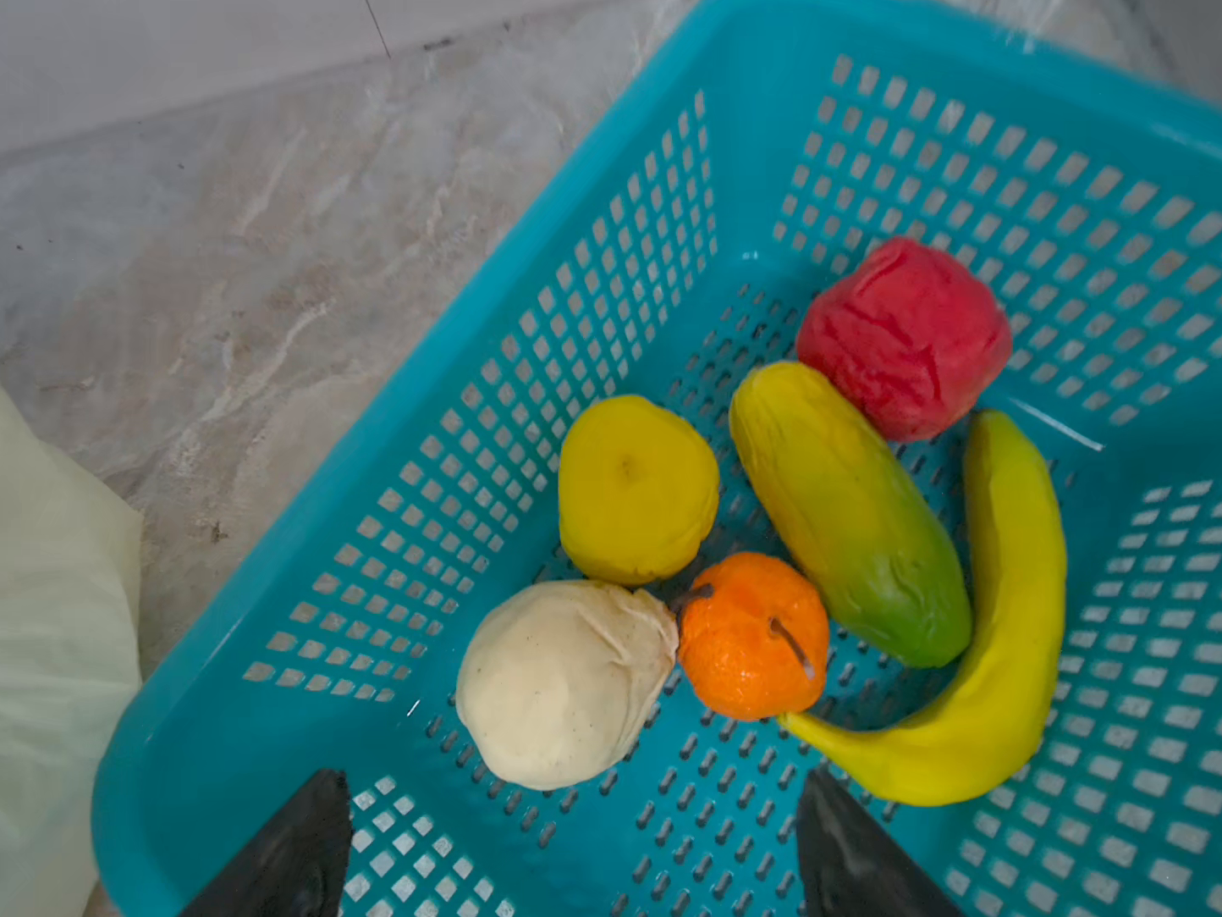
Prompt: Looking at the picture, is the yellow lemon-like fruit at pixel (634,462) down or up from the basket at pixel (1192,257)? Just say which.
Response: down

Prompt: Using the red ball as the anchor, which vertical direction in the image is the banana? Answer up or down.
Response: down

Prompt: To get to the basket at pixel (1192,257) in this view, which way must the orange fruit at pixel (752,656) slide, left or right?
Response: right

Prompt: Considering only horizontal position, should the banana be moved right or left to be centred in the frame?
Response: left

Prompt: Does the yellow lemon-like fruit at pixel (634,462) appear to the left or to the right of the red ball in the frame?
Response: left

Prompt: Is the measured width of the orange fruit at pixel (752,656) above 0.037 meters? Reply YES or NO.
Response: YES

